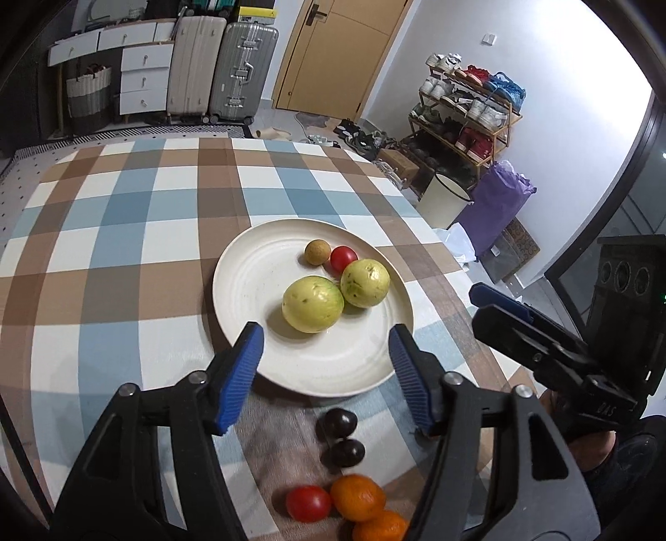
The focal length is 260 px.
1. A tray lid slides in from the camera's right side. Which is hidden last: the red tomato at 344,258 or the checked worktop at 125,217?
the checked worktop
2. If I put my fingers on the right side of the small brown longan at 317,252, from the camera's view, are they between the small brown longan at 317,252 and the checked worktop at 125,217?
no
